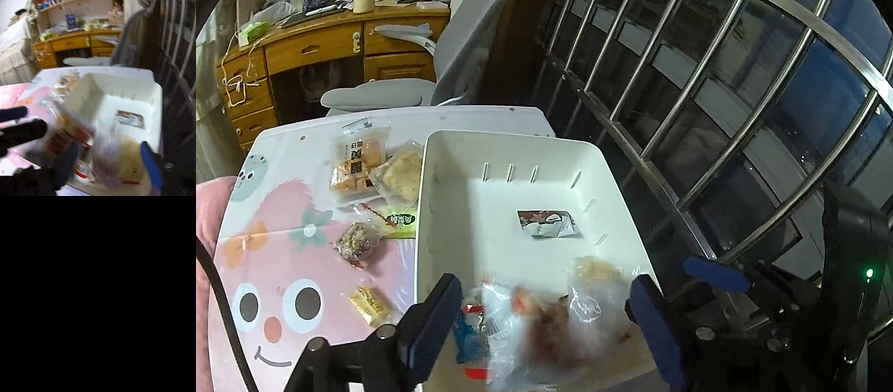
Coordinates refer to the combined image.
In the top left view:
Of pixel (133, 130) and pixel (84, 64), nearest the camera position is pixel (133, 130).
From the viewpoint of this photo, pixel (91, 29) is 104 cm away.
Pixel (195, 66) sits 26 cm from the camera.
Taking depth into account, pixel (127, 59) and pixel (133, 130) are 55 cm apart.
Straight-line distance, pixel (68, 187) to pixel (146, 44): 93 cm.
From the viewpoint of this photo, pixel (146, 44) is 73 cm away.
